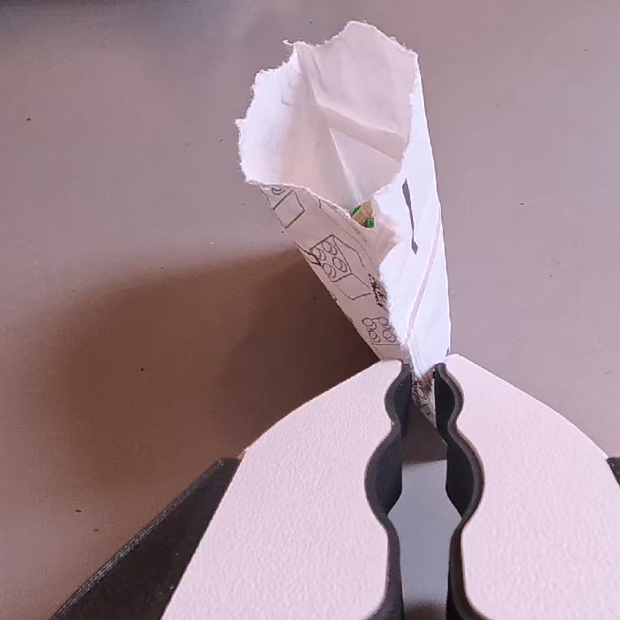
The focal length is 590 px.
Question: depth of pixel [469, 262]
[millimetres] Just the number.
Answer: 200

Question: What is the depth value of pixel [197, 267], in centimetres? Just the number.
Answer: 23.0

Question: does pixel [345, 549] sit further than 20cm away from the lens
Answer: no

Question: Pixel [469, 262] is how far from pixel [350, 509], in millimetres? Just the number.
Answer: 135

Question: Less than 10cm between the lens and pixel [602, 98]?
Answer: no

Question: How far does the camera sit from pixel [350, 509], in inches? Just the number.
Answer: 3.2

